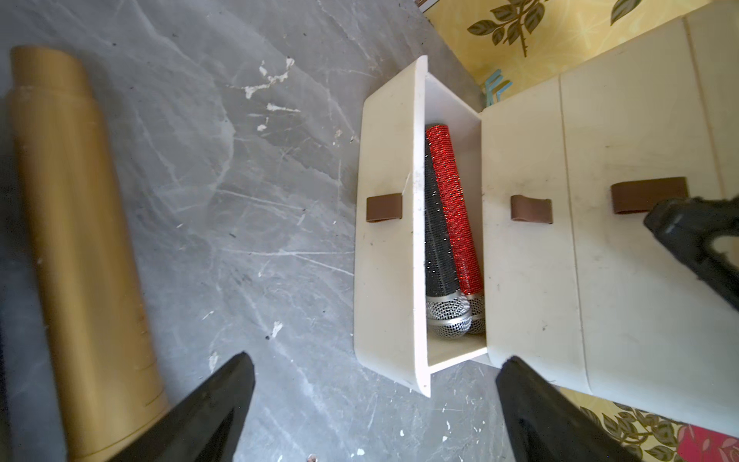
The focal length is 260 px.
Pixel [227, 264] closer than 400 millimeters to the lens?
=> yep
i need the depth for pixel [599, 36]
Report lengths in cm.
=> roughly 40.8 centimeters
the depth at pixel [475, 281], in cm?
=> roughly 29.2 centimeters
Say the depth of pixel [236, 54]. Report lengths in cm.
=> roughly 20.1 centimeters
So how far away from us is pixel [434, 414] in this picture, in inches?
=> roughly 12.0 inches
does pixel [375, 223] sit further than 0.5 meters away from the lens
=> nope
